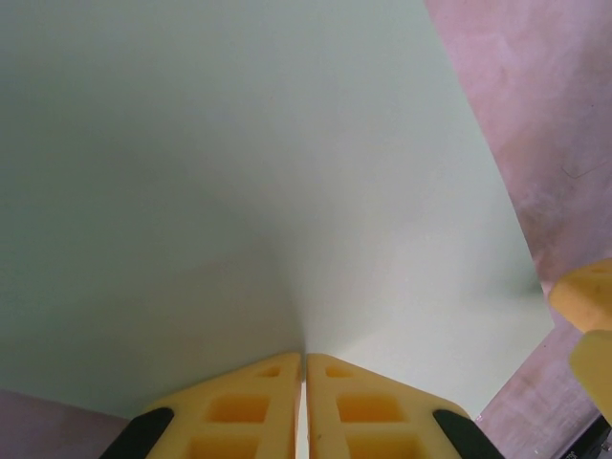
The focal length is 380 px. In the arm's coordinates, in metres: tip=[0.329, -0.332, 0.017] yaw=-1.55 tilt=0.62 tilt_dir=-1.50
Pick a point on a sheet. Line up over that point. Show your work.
Sheet: pixel (239, 173)
Where the gripper would land: (299, 366)
Error right in the image ≈ -0.013 m
Error up in the image ≈ 0.051 m
Image right, in the arm's axes = (cos(yaw), sin(yaw)) = (cos(-1.55), sin(-1.55)) = (0.021, -1.000)
Image up, in the arm's axes = (-sin(yaw), cos(yaw)) = (1.000, 0.021)
Move = error right × image right + error up × image up = -0.013 × (0.021, -1.000) + 0.051 × (1.000, 0.021) = (0.051, 0.014) m
Goal = tip + move = (0.329, -0.332) + (0.051, 0.014) = (0.380, -0.318) m
Distance to move = √(0.051² + 0.014²) = 0.053 m
Already lined up (within 0.02 m)? 0.053 ≥ 0.02, so no
